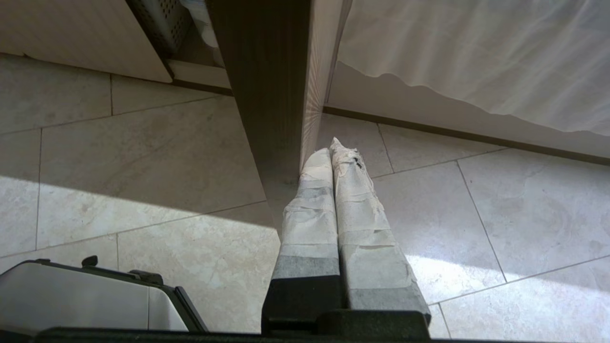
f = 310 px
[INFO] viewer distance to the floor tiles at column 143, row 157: 0.831m
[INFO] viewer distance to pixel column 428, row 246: 0.783m
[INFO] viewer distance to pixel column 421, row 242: 0.786m
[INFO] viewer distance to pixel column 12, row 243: 0.742m
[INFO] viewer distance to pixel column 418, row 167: 0.855m
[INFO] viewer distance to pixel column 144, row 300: 0.480m
